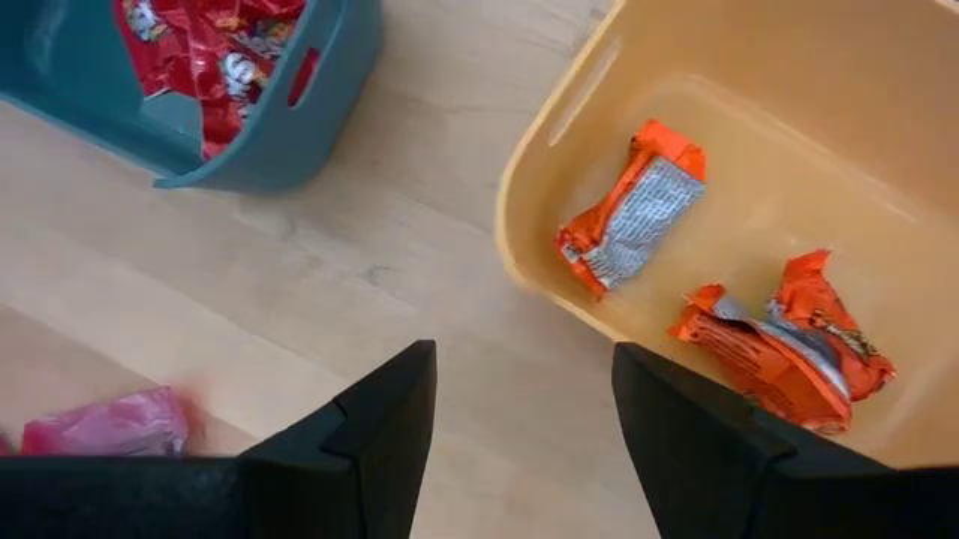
(1) I need the approach-axis distance from the fingertips to the orange packet at pixel [806, 306].
Solution: Roughly 7.9 cm.
(2) Advance the TCP 7 cm along its approach direction: would it remain short of the yellow bin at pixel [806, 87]?
Solution: yep
(3) fingertips to the pinkish-mauve wrapper, forward component along the gripper's pointing direction only?
Solution: It's 10.4 cm.
